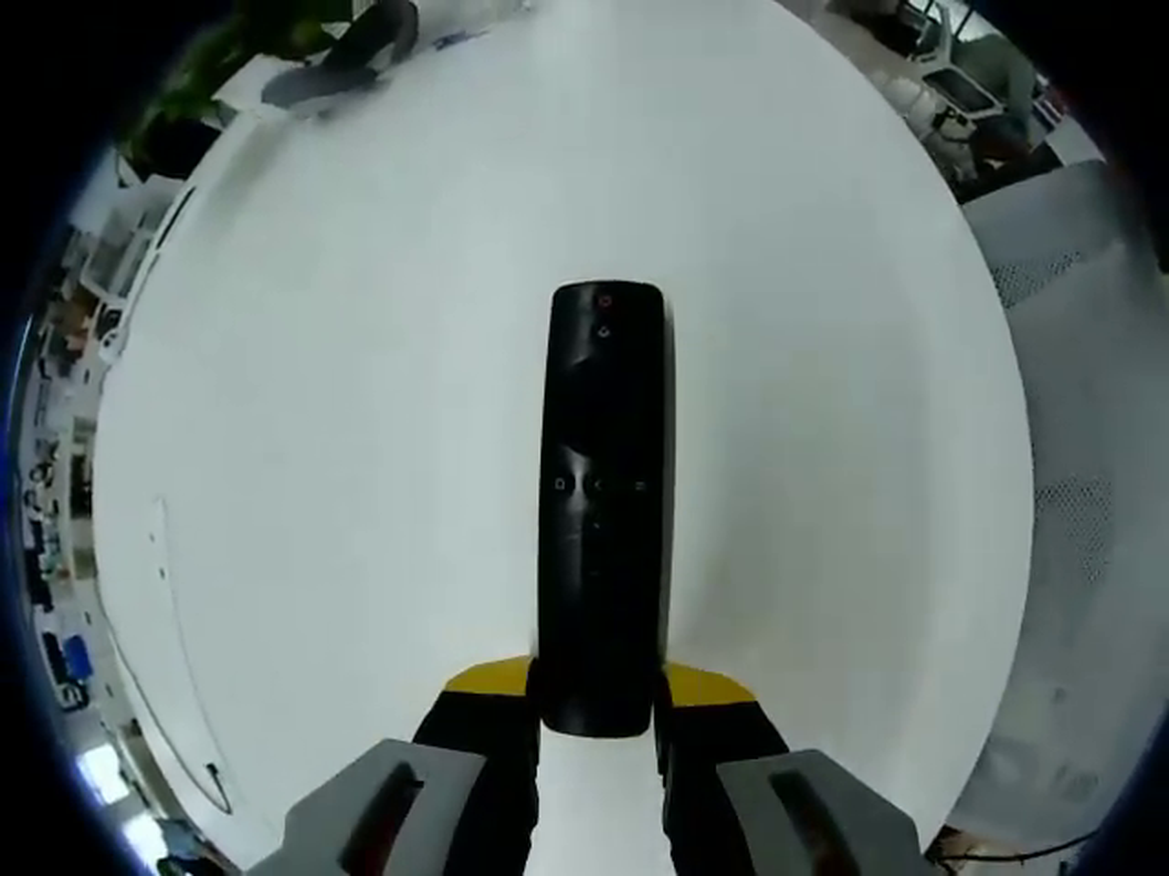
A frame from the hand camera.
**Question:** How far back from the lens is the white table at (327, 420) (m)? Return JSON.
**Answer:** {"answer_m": 0.135}

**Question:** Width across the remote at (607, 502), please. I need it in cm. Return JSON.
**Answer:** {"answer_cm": 3.7}

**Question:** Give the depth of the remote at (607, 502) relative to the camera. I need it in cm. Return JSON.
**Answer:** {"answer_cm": 10.5}

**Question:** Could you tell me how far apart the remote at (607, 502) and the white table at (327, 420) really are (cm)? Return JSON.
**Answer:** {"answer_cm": 12.7}

